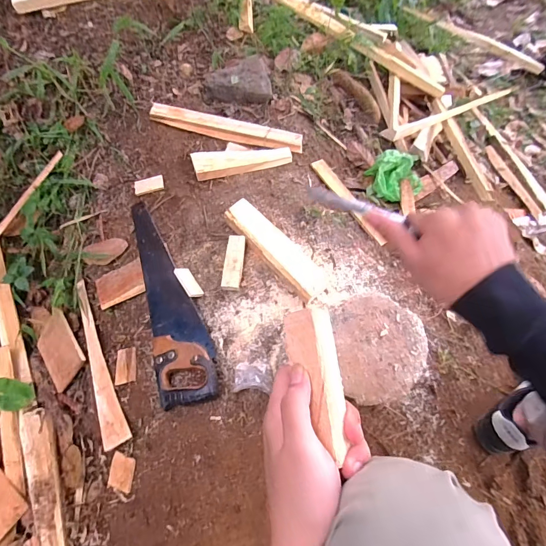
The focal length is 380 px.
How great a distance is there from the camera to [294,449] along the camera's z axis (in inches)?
9.99

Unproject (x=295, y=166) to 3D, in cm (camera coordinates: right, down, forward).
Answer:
(6.0, -28.1, 99.8)

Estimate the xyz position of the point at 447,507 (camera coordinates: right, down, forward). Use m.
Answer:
(0.097, 0.131, 0.211)

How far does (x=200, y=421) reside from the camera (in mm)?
687

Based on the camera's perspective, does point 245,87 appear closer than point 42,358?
No

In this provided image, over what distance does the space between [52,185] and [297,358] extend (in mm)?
920

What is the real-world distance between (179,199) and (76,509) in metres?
0.699

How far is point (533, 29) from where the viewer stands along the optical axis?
217.6 centimetres

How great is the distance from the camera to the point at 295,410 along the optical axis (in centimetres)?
26.7

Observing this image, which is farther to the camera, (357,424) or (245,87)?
(245,87)

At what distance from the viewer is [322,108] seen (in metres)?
1.191

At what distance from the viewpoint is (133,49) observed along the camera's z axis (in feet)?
3.417

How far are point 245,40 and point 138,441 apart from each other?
43.96 inches

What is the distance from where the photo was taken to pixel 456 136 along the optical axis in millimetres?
1180

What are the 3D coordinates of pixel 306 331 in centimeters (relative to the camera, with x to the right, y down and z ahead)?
(2.7, 4.6, 30.0)

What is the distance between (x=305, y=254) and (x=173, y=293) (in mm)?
294

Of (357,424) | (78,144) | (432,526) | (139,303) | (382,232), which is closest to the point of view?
(432,526)

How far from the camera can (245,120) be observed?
1038 millimetres

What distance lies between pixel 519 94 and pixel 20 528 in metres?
2.442

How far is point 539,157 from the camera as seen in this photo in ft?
5.022

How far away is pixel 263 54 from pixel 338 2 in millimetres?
269

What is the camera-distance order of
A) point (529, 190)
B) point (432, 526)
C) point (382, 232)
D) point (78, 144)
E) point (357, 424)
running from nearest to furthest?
point (432, 526), point (357, 424), point (382, 232), point (78, 144), point (529, 190)

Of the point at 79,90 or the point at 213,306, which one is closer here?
the point at 213,306
